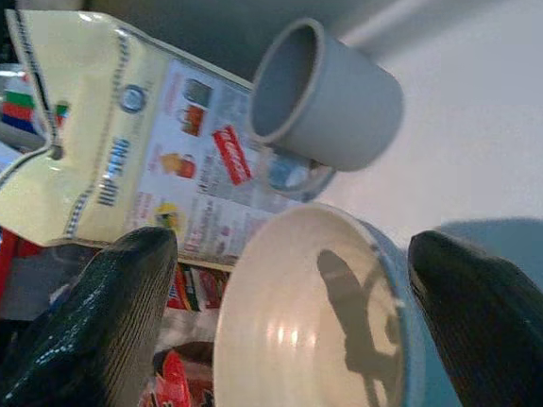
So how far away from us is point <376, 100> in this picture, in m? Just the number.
0.247

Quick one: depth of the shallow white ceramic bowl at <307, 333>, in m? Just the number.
0.256

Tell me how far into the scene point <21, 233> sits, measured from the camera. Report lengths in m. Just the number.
0.241

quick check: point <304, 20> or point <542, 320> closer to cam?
point <542, 320>

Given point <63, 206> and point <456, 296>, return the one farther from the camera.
point <63, 206>

